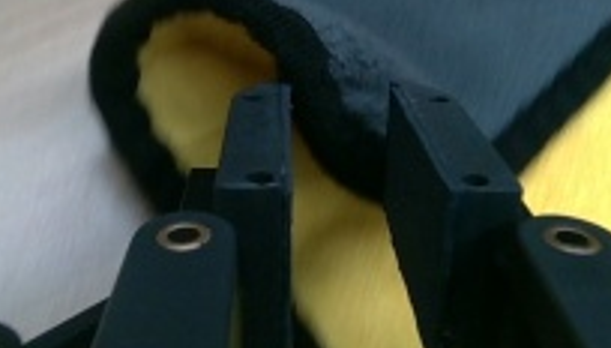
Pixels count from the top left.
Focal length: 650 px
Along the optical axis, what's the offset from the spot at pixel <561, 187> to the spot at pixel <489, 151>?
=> -2.6 inches
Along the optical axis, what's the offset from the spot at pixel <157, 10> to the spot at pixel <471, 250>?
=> -1.7 inches
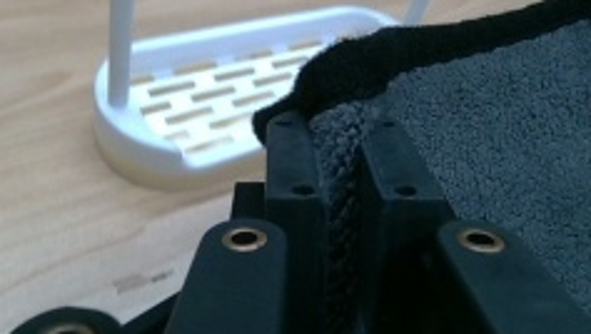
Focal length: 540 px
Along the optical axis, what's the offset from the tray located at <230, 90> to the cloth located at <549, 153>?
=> -3.9 inches
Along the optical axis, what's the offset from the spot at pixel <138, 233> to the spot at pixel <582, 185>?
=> -2.0 inches
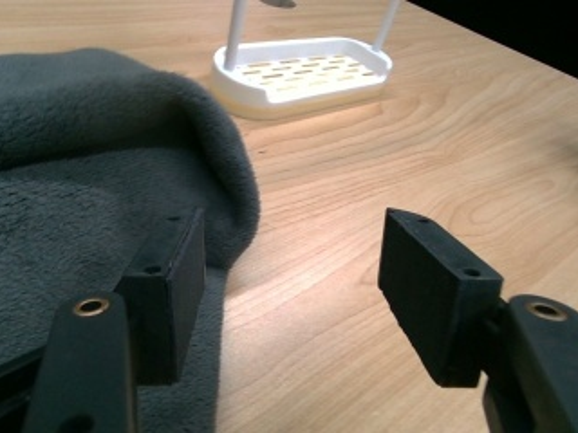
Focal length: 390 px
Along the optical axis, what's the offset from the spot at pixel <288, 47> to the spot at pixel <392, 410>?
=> -6.9 inches
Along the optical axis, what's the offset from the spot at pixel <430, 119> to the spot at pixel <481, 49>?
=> 7.2 inches
